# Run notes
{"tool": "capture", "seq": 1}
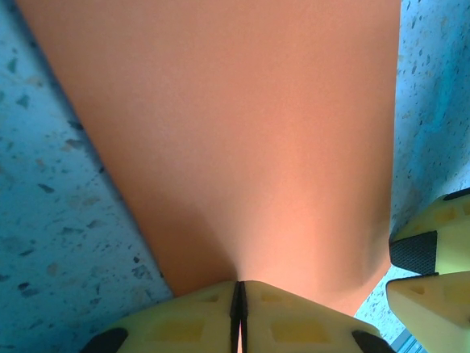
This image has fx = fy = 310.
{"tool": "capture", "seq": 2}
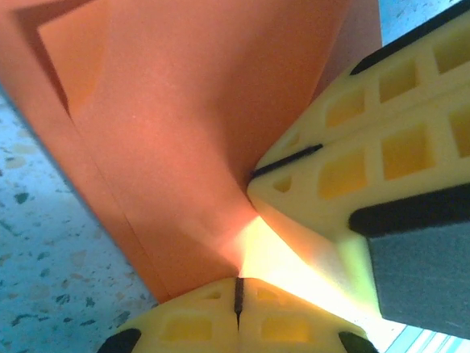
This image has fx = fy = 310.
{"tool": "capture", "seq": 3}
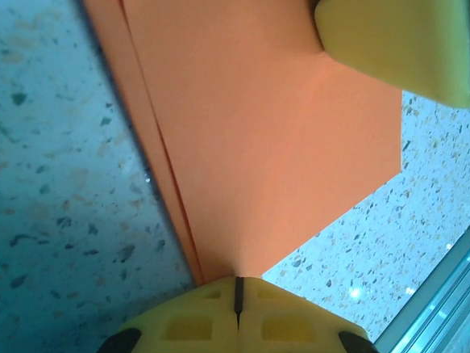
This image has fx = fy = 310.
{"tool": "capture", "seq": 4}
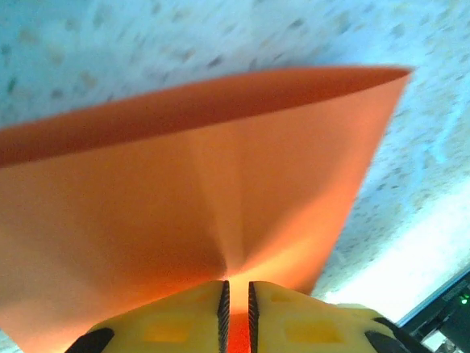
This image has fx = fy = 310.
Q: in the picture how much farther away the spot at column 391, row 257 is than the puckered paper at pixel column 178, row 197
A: Close to 0.118 m.
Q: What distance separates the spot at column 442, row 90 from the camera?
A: Its depth is about 0.115 m.
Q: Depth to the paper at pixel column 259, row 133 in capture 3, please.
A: Depth: 0.083 m.
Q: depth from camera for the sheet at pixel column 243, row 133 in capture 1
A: Approximately 0.075 m.
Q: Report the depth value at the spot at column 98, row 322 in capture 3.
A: 0.072 m from the camera.
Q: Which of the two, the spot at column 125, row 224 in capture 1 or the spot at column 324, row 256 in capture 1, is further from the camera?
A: I think the spot at column 324, row 256 in capture 1.
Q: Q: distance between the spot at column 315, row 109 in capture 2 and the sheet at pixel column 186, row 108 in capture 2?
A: I get 0.032 m.
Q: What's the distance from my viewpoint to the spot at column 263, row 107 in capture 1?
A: Roughly 0.076 m.
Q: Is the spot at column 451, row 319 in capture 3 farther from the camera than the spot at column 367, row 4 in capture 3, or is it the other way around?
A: The spot at column 451, row 319 in capture 3 sits farther back.
